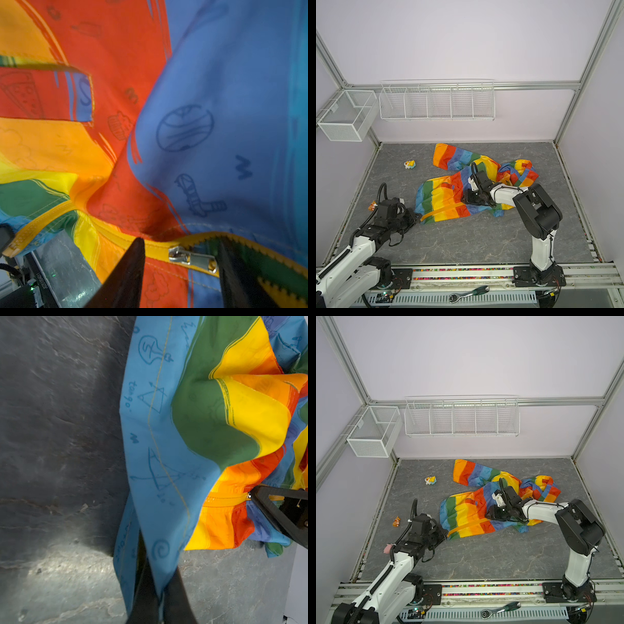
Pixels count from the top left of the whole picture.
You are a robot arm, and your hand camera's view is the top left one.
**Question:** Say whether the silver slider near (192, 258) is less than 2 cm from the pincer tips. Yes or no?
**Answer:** Yes

